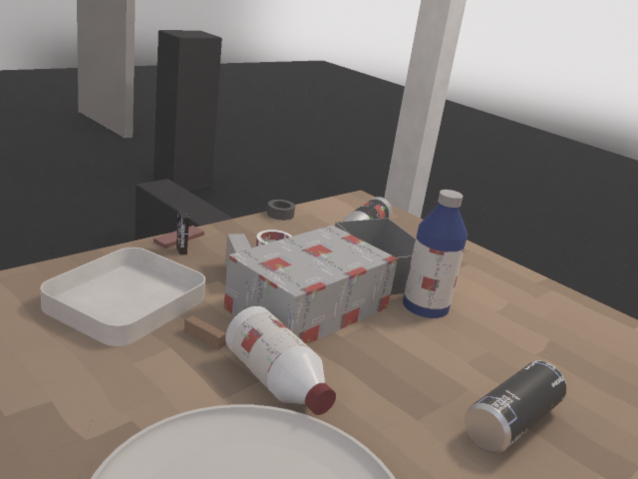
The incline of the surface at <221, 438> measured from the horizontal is 12 deg.
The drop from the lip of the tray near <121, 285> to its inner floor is 2.6 cm.
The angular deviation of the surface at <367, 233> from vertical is 0 deg.
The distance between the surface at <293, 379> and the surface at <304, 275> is 16.5 cm.
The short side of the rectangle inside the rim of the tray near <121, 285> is 13.9 cm.
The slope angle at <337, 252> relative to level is 0 deg.
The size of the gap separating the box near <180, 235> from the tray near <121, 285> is 6.1 cm.
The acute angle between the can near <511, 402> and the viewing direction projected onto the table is 41 deg.
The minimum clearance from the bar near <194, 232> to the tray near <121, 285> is 6.5 cm.
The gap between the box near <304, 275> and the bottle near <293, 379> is 0.7 cm.
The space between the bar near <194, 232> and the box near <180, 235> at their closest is 0.8 cm.
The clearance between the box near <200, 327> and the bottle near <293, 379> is 1.7 cm.
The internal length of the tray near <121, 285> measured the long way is 16.5 cm.
